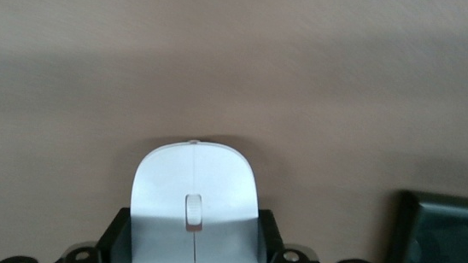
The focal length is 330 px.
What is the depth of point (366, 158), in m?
0.17
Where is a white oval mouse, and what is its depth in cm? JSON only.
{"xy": [193, 206], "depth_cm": 14.2}
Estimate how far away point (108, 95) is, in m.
0.17
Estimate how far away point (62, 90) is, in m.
0.17
